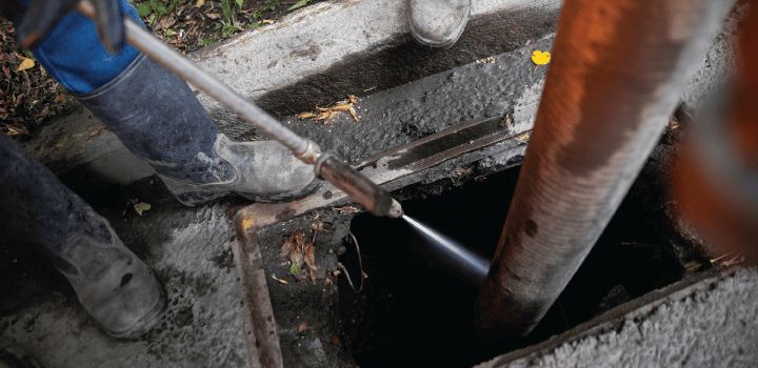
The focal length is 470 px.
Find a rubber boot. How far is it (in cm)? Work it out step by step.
Position in the image: (192, 141)
Opposite edges: (76, 95), (295, 198)
Apparent size = sqrt((295 - 76)^2 + (198 - 95)^2) = 242 px
Physical size: about 38.0 cm
Depth = focal length * physical size / apparent size = 470 * 38.0 / 242 = 73.8 cm
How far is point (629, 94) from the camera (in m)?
0.375
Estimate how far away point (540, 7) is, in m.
0.909
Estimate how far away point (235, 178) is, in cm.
78.3
